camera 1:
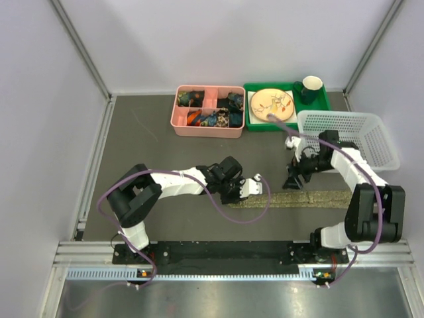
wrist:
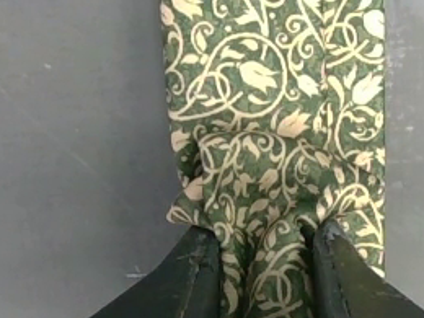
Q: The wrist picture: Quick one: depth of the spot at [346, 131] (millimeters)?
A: roughly 141 mm
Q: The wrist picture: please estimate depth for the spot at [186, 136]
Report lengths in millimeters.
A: roughly 144 mm
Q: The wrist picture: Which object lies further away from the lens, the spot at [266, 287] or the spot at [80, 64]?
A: the spot at [80, 64]
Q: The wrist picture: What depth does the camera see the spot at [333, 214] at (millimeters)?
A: roughly 140 mm
